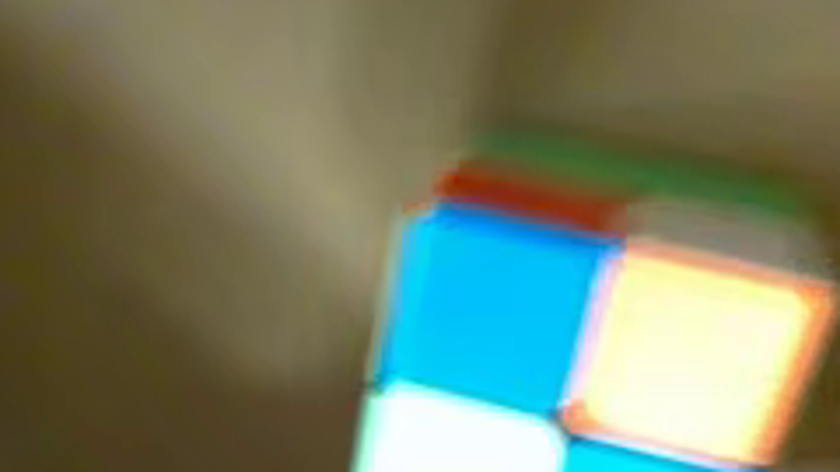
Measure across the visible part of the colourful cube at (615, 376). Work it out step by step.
True size ~ 5.2 cm
Endpoints: (384, 319), (791, 421)
Size in the image = sqrt((791 - 384)**2 + (421 - 319)**2) = 420 px
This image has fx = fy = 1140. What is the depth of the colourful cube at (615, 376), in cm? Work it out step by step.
Depth = focal length * true size / size in the image = 1140 * 5.2 / 420 = 14.1 cm
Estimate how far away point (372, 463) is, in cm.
15.7
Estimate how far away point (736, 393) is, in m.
0.138
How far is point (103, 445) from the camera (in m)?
0.234
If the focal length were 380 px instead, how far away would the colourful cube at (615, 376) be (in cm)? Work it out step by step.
Depth = focal length * true size / size in the image = 380 * 5.2 / 420 = 4.7 cm
